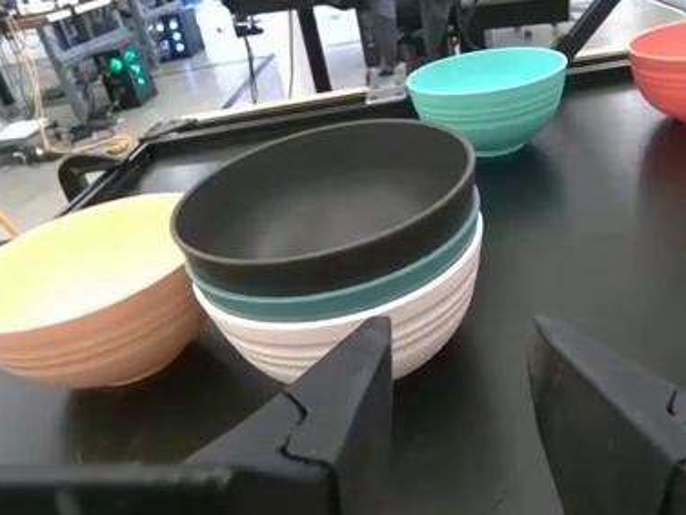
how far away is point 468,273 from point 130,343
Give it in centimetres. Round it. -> 18 cm
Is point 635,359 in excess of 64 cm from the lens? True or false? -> false
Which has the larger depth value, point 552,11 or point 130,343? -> point 552,11
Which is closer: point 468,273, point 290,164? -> point 468,273
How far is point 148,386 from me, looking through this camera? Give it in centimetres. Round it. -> 36 cm
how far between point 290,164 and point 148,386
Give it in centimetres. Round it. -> 16 cm
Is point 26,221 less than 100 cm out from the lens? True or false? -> false
